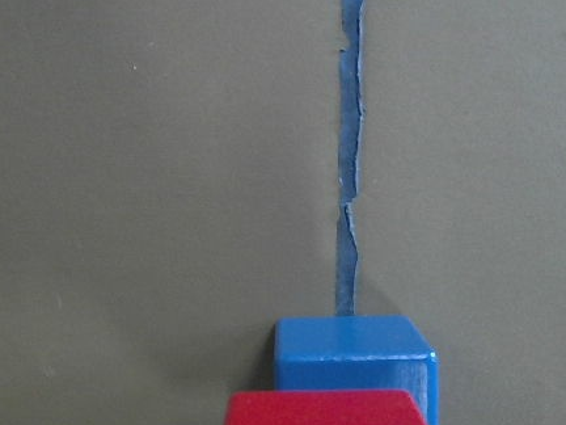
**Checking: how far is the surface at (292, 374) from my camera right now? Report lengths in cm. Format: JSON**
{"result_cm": 18.6}

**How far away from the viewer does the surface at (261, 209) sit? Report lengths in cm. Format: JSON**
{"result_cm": 23.1}

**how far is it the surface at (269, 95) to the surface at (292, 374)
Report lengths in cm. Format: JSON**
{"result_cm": 10.3}

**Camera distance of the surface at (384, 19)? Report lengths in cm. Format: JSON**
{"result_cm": 22.6}

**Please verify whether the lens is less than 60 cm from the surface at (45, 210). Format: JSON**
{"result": true}

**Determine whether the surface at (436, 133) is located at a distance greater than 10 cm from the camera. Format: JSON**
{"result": true}

